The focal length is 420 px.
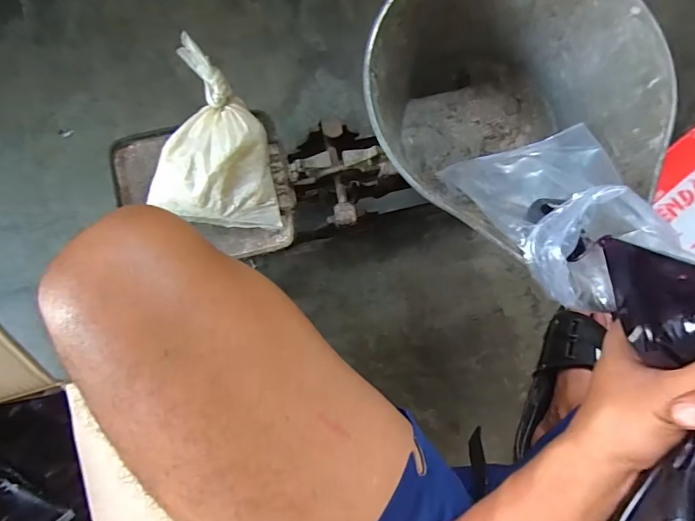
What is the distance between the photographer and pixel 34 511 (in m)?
0.487

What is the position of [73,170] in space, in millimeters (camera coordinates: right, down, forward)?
(-400, -132, 621)

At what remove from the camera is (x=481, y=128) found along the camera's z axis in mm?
448

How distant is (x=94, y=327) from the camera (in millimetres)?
220

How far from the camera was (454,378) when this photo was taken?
60.1cm

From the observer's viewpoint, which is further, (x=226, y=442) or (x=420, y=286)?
(x=420, y=286)

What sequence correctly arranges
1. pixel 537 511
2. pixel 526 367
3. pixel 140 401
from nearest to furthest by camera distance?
pixel 140 401, pixel 537 511, pixel 526 367

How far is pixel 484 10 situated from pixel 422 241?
11.61 inches

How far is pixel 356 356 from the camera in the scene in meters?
0.596

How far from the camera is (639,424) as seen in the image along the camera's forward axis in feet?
0.801

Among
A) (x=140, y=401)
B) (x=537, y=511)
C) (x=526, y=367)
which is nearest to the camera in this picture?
(x=140, y=401)

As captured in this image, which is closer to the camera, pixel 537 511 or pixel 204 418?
pixel 204 418

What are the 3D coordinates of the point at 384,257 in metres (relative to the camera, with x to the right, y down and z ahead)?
(0.053, -0.005, 0.612)

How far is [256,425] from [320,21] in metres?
0.617

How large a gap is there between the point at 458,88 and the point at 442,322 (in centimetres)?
31.2

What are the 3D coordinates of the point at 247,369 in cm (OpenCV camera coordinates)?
(-5.7, 6.3, 24.3)

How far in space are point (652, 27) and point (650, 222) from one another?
180mm

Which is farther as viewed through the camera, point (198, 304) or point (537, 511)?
point (537, 511)

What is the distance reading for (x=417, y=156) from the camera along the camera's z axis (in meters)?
0.442

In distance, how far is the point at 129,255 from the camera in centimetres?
22.8

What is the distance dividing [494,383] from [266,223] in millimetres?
395

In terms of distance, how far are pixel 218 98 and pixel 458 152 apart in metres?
0.248

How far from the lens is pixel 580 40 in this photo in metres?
0.401
